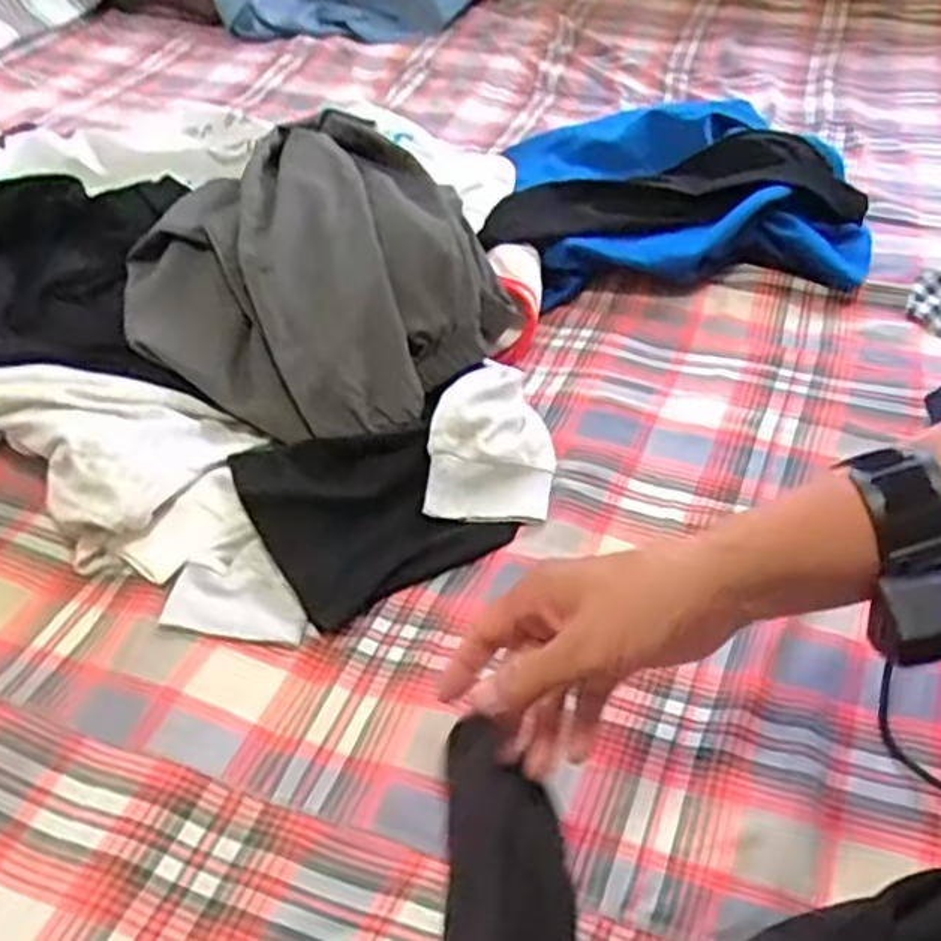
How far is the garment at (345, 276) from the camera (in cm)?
70.4
